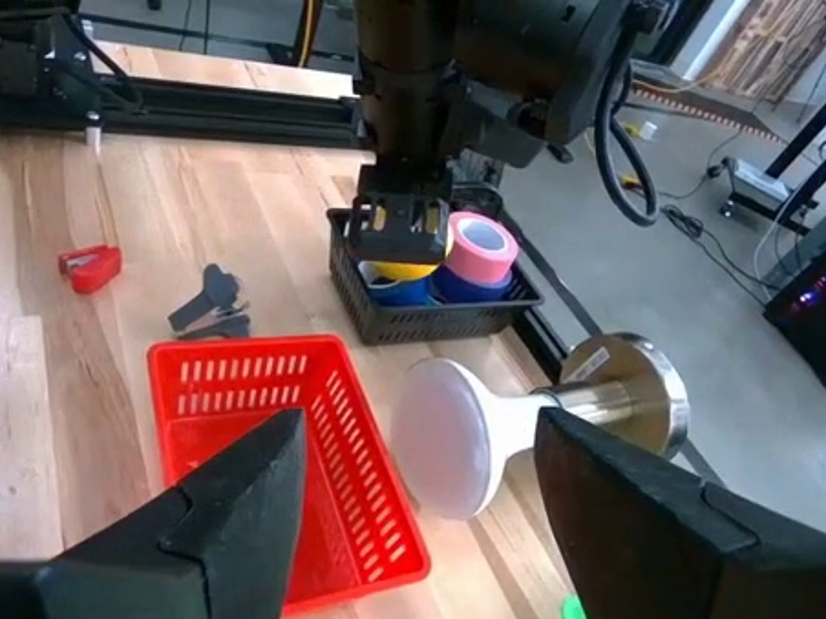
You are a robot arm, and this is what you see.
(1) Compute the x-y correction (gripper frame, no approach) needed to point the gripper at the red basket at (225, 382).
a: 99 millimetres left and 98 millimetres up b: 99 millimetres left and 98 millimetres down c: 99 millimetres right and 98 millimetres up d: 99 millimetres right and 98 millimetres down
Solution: b: 99 millimetres left and 98 millimetres down
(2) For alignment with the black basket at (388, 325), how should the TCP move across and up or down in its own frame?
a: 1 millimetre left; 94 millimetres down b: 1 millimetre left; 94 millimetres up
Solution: a: 1 millimetre left; 94 millimetres down
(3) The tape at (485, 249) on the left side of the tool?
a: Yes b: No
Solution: b: No
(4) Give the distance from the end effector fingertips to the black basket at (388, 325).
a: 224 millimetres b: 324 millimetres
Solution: b: 324 millimetres
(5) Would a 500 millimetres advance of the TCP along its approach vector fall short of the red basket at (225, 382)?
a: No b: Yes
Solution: a: No
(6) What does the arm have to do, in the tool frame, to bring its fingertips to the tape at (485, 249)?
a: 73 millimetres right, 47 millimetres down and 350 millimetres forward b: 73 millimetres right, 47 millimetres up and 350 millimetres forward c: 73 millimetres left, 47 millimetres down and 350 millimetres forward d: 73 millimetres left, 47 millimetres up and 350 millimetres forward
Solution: a: 73 millimetres right, 47 millimetres down and 350 millimetres forward
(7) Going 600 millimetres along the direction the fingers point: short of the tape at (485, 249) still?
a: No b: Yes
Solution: a: No
